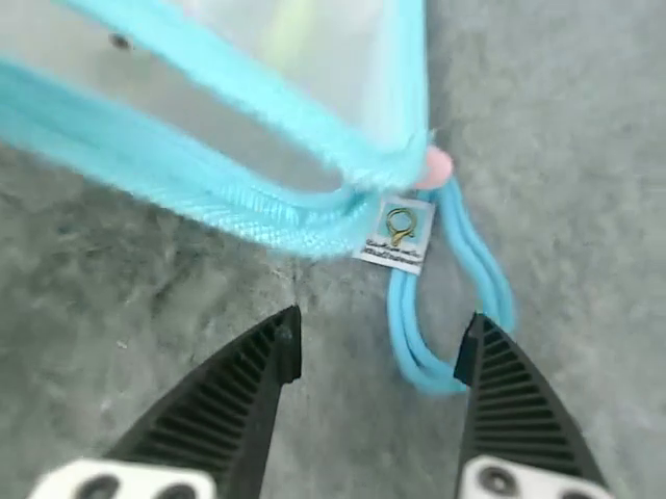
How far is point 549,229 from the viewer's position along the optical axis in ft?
0.702

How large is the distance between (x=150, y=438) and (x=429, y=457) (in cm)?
12.3

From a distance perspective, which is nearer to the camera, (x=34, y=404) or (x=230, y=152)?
(x=34, y=404)

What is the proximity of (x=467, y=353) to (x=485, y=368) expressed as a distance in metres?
0.015

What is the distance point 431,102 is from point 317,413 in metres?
0.145

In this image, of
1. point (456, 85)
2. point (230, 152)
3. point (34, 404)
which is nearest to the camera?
point (34, 404)

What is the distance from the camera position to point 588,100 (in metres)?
0.237

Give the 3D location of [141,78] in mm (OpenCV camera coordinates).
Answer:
(-79, -67, 185)

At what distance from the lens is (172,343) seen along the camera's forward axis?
169 mm

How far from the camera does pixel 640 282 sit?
0.217 meters

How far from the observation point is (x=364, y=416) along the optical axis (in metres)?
0.177

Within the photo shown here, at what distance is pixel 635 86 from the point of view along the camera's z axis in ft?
0.808

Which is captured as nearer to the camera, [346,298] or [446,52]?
[346,298]

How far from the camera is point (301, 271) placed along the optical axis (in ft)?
0.605

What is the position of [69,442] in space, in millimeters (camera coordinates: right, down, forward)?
(-91, 64, 156)

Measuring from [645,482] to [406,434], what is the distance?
10.7 centimetres

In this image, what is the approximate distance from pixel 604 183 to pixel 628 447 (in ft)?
0.390

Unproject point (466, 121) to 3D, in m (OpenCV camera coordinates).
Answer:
(0.058, -0.060, 0.218)

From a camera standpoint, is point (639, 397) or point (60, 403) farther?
point (639, 397)

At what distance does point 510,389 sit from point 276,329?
0.058m

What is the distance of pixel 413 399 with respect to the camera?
18.3 centimetres

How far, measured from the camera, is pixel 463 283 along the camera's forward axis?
0.651 ft

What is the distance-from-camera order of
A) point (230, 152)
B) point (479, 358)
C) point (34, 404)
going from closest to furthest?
point (479, 358)
point (34, 404)
point (230, 152)
